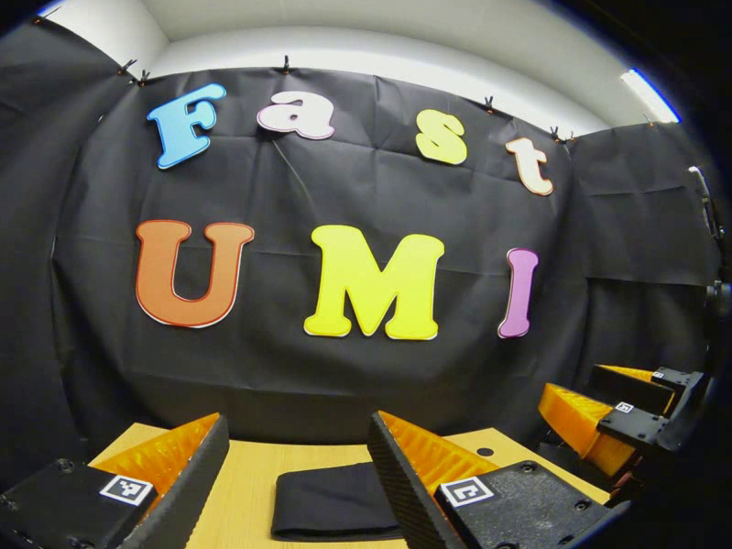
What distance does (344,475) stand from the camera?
0.46 m

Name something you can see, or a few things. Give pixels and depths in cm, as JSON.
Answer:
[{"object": "jeans", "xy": [330, 503], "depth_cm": 36.9}]

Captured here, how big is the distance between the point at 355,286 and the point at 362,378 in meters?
0.25

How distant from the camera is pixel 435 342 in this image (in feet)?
2.35

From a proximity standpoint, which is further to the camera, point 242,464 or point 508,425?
point 508,425

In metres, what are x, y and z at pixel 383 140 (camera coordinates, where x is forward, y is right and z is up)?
(0.739, 0.065, 0.420)

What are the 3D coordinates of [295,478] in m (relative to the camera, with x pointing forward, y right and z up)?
(0.422, -0.113, -0.444)

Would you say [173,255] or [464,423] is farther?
[464,423]

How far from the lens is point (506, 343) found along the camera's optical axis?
762 mm

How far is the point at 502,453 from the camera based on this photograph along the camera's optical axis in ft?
1.91

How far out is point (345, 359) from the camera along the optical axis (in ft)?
2.13

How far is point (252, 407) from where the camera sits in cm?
58.5

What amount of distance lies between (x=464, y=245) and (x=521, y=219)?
270mm

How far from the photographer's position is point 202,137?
2.059 ft

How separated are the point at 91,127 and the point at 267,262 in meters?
0.79

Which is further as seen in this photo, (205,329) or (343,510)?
(205,329)

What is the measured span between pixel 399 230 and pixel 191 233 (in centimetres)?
50.6

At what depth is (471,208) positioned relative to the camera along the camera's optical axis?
801 millimetres
